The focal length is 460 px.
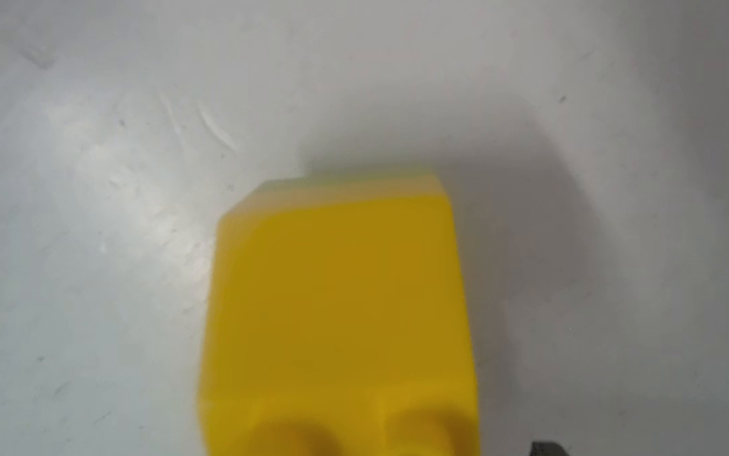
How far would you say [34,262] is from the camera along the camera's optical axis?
0.091 metres

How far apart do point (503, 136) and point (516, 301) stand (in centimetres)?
3.3

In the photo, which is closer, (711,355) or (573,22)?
(573,22)

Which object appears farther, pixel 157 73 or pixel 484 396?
pixel 484 396

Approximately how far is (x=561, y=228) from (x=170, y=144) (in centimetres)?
7.9

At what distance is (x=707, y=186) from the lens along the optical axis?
0.094 metres

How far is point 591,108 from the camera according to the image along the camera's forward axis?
88 millimetres

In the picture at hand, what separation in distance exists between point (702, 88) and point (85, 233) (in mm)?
123

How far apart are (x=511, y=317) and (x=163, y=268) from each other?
0.073m

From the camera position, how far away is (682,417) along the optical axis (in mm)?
109

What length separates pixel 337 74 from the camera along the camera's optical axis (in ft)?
0.271

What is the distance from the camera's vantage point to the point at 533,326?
0.101 meters

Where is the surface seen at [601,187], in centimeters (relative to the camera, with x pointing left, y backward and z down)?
(-4.7, -9.3, -0.8)

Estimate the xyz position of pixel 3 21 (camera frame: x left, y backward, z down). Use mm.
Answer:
(65, -77, -34)

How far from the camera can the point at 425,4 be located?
80mm

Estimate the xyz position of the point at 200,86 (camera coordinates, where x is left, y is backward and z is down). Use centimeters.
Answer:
(3.0, -8.2, -2.5)

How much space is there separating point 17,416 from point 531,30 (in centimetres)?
13.1

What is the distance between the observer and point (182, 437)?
0.105 metres

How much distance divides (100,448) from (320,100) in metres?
0.088

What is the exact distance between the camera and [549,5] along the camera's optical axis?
8.2cm

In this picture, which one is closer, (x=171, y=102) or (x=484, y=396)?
(x=171, y=102)
